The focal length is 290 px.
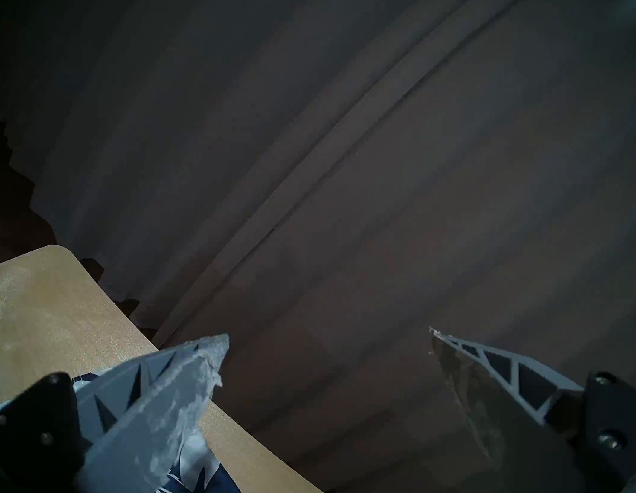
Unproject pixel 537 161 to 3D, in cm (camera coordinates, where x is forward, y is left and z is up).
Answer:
(60.4, -50.8, 20.2)

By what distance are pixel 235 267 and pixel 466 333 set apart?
0.68m

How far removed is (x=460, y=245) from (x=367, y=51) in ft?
1.66

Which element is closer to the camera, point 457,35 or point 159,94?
point 457,35

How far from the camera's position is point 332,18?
617 millimetres

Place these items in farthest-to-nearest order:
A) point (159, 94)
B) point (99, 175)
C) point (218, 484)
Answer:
point (99, 175)
point (159, 94)
point (218, 484)

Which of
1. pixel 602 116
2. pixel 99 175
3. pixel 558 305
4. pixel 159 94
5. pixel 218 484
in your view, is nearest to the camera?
pixel 218 484

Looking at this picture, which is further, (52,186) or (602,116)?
(52,186)

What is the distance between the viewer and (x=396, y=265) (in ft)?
2.44

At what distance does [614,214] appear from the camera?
0.58 metres

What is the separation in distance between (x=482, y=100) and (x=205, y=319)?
0.98m

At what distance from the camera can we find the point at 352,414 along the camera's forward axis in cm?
90.6

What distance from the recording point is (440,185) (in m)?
0.67

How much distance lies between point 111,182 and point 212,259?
41.3cm

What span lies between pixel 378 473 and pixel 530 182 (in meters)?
1.08

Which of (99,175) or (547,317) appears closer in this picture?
(547,317)

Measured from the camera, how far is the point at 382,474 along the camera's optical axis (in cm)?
95.1

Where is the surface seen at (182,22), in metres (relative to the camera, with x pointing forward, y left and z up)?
(0.682, 0.358, 0.583)

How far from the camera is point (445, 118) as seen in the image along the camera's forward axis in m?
0.63

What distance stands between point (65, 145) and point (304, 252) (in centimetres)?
89.5

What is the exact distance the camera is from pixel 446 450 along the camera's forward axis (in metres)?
0.85

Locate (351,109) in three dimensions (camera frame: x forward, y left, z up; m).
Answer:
(0.665, -0.076, 0.319)

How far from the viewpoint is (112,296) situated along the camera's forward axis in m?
1.01
